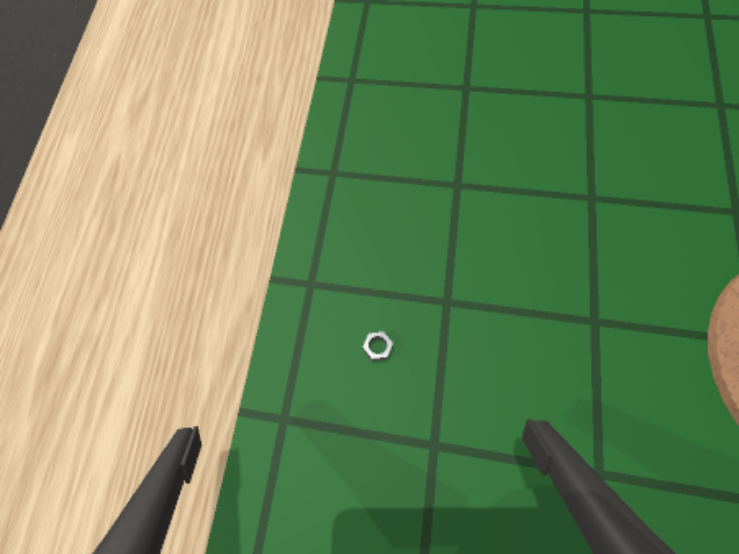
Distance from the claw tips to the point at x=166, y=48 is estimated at 9 in.
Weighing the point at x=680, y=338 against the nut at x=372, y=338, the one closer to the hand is the nut at x=372, y=338.
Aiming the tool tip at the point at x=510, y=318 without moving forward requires 2 in to the right and 0 in up.
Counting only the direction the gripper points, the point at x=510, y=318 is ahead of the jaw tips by 2 in.
